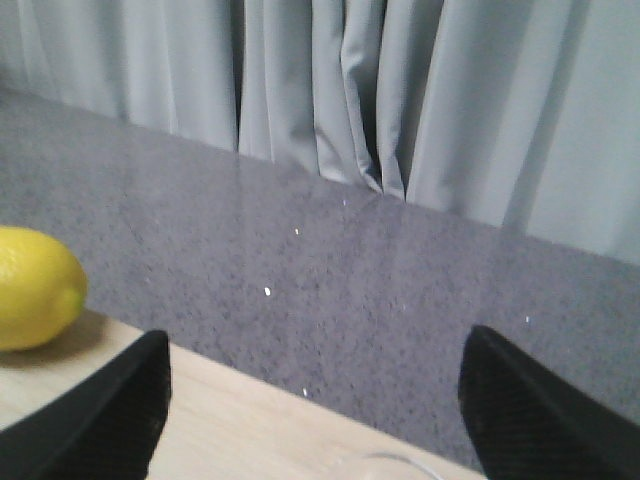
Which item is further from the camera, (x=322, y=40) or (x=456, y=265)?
(x=322, y=40)

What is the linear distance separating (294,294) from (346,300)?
4.1cm

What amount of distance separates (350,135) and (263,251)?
187 mm

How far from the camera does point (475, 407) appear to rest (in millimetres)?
108

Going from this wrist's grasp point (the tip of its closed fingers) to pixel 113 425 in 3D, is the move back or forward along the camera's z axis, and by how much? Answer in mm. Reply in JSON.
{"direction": "back", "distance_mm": 35}

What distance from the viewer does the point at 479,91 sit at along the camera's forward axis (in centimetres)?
48.7

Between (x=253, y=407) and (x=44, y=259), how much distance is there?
0.441ft

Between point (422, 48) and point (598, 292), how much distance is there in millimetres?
276

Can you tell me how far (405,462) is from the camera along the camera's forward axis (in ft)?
0.783

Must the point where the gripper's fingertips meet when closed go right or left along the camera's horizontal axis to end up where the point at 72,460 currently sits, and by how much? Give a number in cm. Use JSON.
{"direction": "left", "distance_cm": 3.6}

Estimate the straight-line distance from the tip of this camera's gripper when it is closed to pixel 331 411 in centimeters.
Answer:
15.8

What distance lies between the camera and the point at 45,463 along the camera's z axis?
0.064m

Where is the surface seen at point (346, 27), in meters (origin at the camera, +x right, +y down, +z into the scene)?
(0.023, -0.201, 0.490)

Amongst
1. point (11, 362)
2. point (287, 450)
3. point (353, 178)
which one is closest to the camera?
point (287, 450)

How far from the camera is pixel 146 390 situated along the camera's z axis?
0.313ft

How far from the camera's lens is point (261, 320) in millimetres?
350

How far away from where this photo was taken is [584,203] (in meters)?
0.493

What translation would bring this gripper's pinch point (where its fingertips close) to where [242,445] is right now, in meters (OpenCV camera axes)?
(-0.040, 0.073, 0.122)

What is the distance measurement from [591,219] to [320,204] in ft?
0.894

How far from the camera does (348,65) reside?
496mm

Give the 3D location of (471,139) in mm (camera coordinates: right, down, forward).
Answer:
(154, -94, 511)

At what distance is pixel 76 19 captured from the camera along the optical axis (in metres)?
0.666

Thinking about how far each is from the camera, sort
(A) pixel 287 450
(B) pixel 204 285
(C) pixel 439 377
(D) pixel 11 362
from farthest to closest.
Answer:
(B) pixel 204 285 > (C) pixel 439 377 > (D) pixel 11 362 > (A) pixel 287 450

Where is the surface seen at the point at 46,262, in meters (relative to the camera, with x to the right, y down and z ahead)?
(-0.145, 0.017, 0.259)

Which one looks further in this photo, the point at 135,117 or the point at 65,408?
the point at 135,117

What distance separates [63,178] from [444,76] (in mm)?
410

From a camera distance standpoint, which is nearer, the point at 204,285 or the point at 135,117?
the point at 204,285
